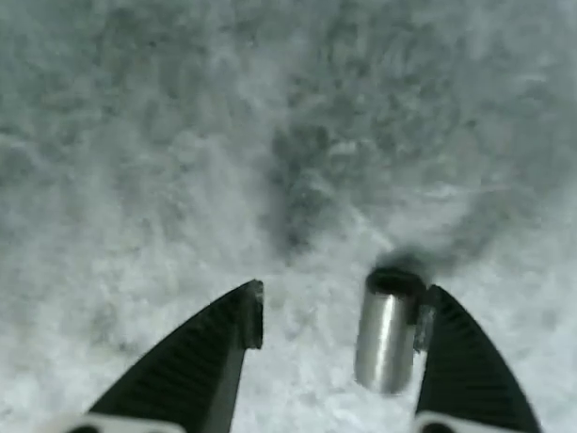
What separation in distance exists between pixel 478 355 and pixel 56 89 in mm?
120

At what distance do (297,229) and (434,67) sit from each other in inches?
2.20

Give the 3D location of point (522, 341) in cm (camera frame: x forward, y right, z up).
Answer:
(13.9, 7.7, -4.1)

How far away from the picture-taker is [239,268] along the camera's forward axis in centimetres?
12.9

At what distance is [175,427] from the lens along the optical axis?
0.074 metres

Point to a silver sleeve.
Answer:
(388, 330)

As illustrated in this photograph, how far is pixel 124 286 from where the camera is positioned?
13.3 cm

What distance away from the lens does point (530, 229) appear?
122 mm

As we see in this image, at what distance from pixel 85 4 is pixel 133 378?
0.282ft

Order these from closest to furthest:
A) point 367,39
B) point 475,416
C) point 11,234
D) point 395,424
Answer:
1. point 475,416
2. point 367,39
3. point 11,234
4. point 395,424

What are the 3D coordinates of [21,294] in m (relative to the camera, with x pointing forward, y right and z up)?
(0.134, -0.083, -0.024)

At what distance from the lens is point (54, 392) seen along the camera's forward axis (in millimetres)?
151

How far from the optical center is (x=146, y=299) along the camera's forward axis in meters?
0.134

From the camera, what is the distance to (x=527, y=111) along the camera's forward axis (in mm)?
109

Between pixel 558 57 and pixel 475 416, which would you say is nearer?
pixel 475 416

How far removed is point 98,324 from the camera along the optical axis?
138 mm

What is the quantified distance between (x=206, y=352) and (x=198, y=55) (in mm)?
71

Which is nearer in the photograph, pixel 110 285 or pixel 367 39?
pixel 367 39
